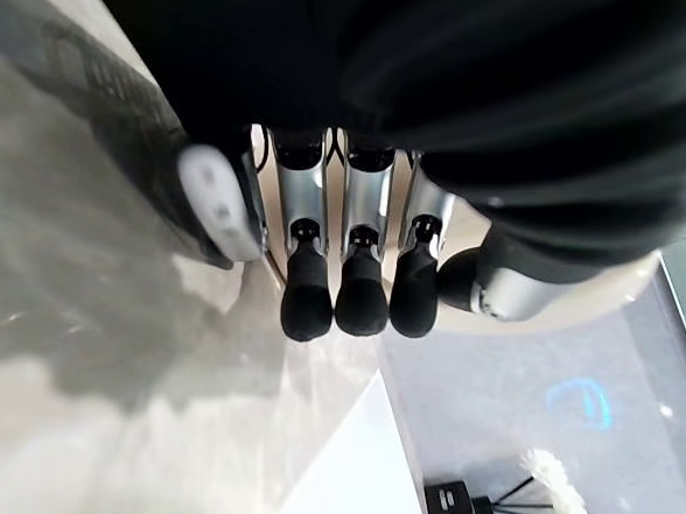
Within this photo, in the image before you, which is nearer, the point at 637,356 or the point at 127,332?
the point at 127,332

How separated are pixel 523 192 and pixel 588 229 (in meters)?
0.013

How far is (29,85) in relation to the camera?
0.072m

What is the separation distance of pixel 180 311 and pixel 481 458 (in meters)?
0.431

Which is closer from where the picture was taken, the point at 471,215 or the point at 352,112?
the point at 352,112

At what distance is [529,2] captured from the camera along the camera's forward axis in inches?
1.68

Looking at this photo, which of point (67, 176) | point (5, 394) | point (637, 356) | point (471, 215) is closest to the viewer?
point (5, 394)

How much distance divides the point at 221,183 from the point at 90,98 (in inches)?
1.26

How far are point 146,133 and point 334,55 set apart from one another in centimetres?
9.3

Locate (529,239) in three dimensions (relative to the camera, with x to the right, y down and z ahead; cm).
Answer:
(3.9, -0.3, 7.5)

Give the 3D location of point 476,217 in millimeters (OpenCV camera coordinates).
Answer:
(55, -16, 151)

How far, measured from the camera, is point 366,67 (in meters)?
0.056

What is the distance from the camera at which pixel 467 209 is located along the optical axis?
0.501ft

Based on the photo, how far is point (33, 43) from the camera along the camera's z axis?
0.245ft

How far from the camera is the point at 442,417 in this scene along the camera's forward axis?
424mm

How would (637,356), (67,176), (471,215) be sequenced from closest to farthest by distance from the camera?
(67,176)
(471,215)
(637,356)

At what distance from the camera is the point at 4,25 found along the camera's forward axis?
7.0 cm

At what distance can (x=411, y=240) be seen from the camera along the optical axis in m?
0.138

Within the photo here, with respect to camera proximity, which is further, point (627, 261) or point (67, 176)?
point (67, 176)

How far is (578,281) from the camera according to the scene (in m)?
0.083

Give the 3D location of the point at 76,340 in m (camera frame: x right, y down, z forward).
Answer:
(-0.059, 0.019, 0.080)

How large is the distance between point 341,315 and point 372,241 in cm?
3.4

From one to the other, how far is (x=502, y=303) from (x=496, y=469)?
0.415 meters
